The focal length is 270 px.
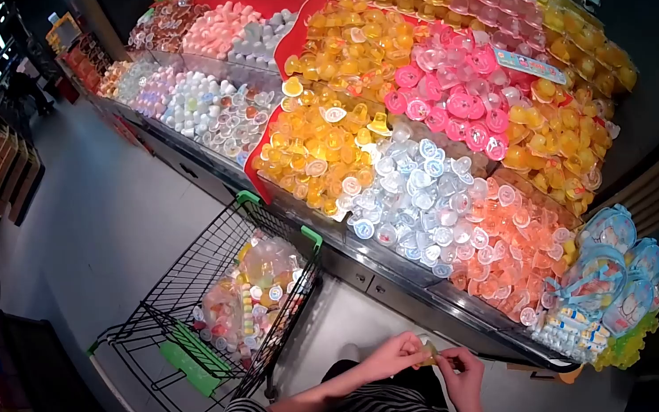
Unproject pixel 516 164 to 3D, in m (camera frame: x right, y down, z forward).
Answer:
(0.439, -0.108, 0.529)

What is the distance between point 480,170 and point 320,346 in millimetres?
1216

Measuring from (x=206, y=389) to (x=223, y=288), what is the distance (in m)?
0.424

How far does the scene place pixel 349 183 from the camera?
680 millimetres

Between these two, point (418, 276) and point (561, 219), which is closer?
point (561, 219)

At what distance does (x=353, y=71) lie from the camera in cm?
63.4

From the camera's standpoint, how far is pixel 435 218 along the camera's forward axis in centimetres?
61.7

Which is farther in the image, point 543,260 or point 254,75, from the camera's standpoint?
point 254,75

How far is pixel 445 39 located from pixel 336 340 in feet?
4.709

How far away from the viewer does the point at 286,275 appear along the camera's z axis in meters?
1.047

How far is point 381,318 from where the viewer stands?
1.370 meters

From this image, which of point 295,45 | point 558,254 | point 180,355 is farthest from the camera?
point 180,355

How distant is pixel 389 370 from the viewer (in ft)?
1.330

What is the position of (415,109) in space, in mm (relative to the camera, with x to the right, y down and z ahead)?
(197, -228, 588)

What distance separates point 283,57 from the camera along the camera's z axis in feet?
2.125

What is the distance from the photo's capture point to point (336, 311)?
1.415 meters

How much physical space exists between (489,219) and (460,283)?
0.564 feet

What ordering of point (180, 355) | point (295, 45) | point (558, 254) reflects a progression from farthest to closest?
point (180, 355)
point (295, 45)
point (558, 254)

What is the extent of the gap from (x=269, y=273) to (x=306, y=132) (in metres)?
0.515

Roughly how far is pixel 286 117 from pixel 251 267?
61.9cm

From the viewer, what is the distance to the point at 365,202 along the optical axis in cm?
66.1

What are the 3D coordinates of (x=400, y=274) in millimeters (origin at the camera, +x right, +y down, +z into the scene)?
(220, 211, 806)
